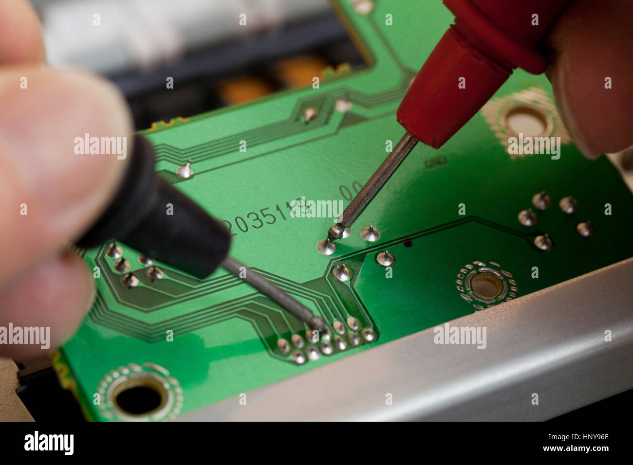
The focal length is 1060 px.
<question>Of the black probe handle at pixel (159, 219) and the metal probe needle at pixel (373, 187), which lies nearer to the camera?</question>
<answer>the black probe handle</answer>
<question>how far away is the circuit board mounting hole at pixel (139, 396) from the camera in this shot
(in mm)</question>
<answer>approximately 138 millimetres</answer>
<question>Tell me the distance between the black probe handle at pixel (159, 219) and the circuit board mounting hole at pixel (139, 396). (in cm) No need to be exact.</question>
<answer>approximately 3 centimetres</answer>
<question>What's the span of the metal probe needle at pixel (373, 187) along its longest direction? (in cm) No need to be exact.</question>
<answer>approximately 2 centimetres</answer>
